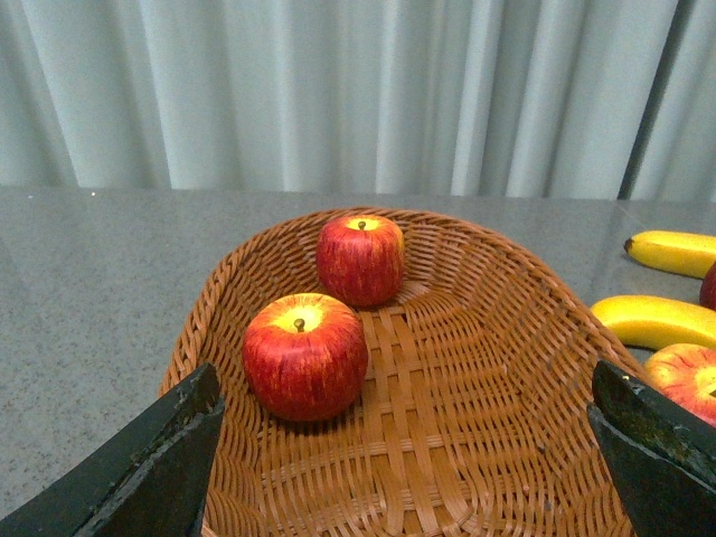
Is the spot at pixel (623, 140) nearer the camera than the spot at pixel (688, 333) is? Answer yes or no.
No.
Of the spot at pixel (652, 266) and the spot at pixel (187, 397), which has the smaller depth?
The spot at pixel (187, 397).
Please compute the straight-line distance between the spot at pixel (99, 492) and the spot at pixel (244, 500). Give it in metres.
0.166 meters.
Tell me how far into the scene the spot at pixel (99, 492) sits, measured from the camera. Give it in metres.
0.064 meters.
